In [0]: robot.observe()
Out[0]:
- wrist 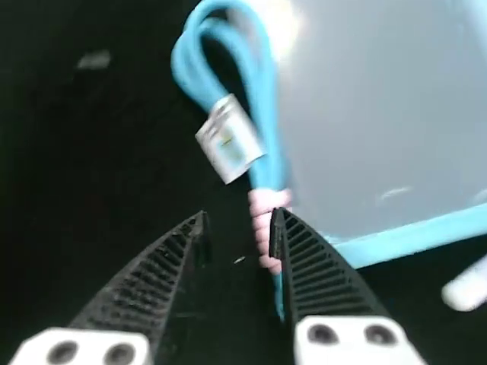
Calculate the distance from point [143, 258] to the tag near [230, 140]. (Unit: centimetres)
7.1 cm.
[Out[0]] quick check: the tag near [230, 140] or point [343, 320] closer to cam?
Point [343, 320].
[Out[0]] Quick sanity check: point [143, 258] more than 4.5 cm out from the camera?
Yes.
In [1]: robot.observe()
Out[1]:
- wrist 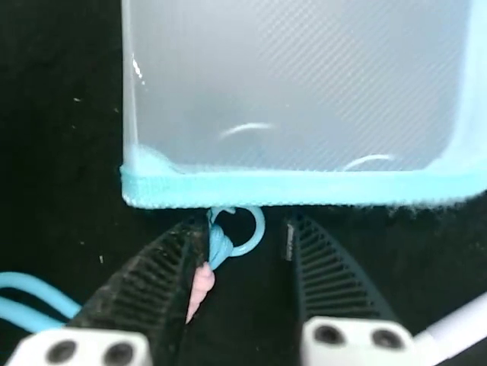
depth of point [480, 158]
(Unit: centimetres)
12.5 cm.
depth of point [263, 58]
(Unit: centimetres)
11.9 cm.
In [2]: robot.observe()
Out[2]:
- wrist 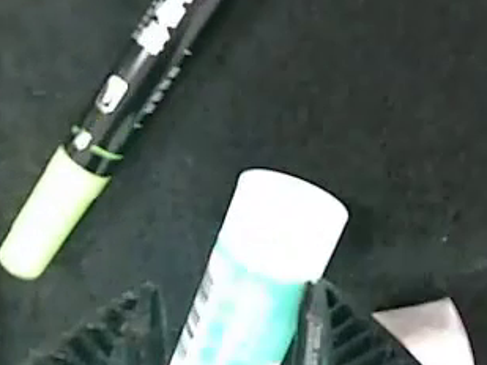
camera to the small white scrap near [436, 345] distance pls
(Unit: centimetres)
13.8 cm.
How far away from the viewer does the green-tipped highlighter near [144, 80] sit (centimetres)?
12.4 cm.
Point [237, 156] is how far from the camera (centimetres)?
13.4 cm.
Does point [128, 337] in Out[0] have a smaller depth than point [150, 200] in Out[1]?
Yes.
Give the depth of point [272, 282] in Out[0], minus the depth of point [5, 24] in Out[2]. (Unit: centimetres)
3.0 cm.
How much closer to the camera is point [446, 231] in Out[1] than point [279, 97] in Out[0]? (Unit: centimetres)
3.6 cm.
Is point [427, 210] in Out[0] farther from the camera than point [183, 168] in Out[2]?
Yes.
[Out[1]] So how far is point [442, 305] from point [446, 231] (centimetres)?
3.1 cm.
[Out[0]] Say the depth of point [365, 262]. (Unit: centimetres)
14.4 cm.
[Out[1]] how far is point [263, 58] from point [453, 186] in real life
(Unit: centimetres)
8.2 cm.
